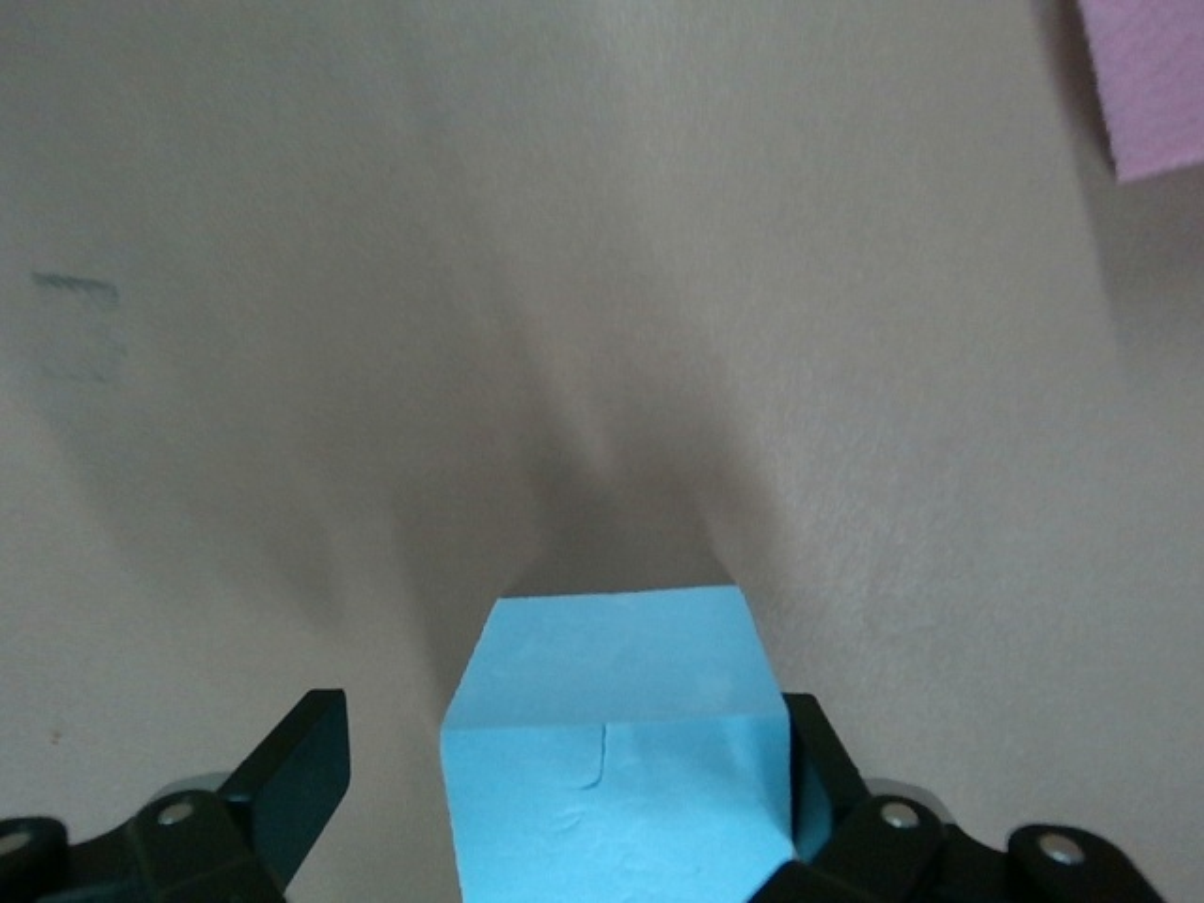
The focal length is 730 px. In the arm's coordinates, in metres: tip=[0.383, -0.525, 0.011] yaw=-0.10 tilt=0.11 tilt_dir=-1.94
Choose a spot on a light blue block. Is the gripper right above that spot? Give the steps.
Light blue block: pixel (616, 725)
Where the gripper would land: (562, 735)
Offset right in the image ≈ 0.014 m
Offset up in the image ≈ 0.024 m
Image right, in the arm's axes = (cos(yaw), sin(yaw)) = (cos(-0.10), sin(-0.10)) = (0.995, -0.100)
Image up, in the arm's axes = (-sin(yaw), cos(yaw)) = (0.100, 0.995)
Move = offset right × image right + offset up × image up = 0.014 × (0.995, -0.100) + 0.024 × (0.100, 0.995) = (0.016, 0.022) m
Target = tip + move = (0.383, -0.525) + (0.016, 0.022) = (0.399, -0.503) m
Length of the move = √(0.016² + 0.022²) = 0.027 m
Lined up (within 0.02 m)? 0.027 ≥ 0.02, so no
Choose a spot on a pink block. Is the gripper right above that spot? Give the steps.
Pink block: pixel (1148, 42)
Where the gripper would land: (562, 735)
Offset right in the image ≈ 0.123 m
Offset up in the image ≈ 0.146 m
Image right, in the arm's axes = (cos(yaw), sin(yaw)) = (cos(-0.10), sin(-0.10)) = (0.995, -0.100)
Image up, in the arm's axes = (-sin(yaw), cos(yaw)) = (0.100, 0.995)
Move = offset right × image right + offset up × image up = 0.123 × (0.995, -0.100) + 0.146 × (0.100, 0.995) = (0.137, 0.133) m
Target = tip + move = (0.383, -0.525) + (0.137, 0.133) = (0.520, -0.392) m
Length of the move = √(0.137² + 0.133²) = 0.191 m
Lined up (within 0.02 m)? 0.191 ≥ 0.02, so no
